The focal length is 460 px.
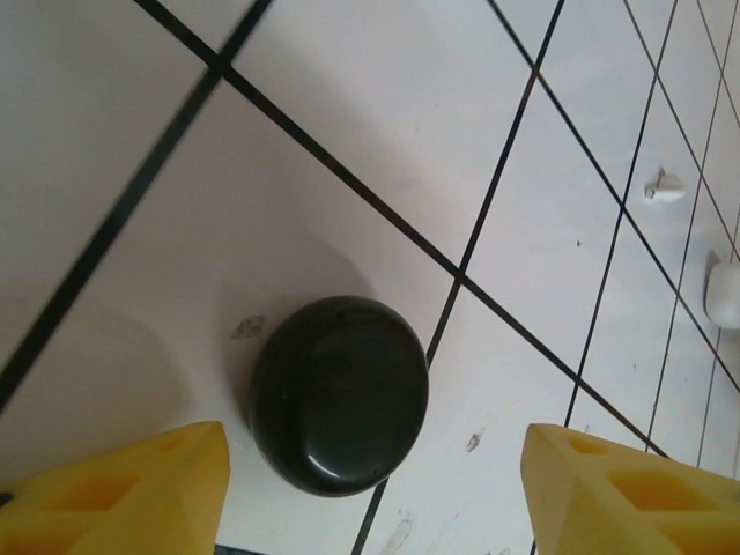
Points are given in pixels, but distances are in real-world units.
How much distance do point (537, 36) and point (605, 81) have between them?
64 mm

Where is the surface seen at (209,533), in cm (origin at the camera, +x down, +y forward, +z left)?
(4.8, 8.7, 3.0)

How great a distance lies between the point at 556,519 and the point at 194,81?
0.116m

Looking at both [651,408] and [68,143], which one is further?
[651,408]

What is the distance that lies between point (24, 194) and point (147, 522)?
6.3cm

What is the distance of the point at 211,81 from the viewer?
106mm

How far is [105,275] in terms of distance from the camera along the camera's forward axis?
0.093 metres

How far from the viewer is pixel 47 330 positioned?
8.6 centimetres

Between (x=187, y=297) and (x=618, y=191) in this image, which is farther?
(x=618, y=191)

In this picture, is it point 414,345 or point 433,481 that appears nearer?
point 414,345

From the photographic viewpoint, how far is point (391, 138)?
14.1cm

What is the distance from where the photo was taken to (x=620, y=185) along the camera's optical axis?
9.62 inches

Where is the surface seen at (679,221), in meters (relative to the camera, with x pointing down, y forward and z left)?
(-0.039, 0.302, -0.208)

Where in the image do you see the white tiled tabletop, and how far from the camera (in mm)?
(382, 105), 139 mm

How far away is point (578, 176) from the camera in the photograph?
21.6 centimetres

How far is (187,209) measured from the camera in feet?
0.337

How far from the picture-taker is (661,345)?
0.932 feet

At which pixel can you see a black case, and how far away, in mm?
(339, 392), 109 mm
